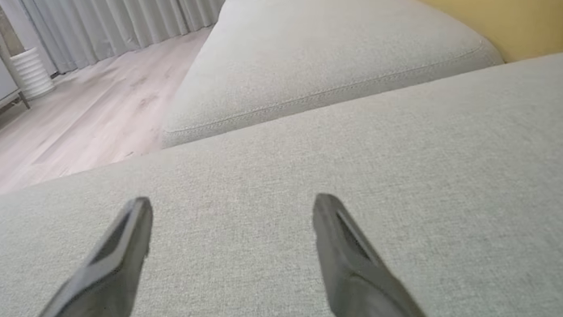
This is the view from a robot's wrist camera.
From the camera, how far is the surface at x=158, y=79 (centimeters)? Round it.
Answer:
244 centimeters
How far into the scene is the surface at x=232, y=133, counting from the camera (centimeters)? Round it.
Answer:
48 centimeters
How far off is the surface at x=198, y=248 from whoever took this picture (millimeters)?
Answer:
273 millimeters
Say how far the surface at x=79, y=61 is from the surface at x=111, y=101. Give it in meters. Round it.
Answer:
1.90 meters
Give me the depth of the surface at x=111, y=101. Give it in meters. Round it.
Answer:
2.31 meters
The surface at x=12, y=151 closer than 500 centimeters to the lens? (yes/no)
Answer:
yes
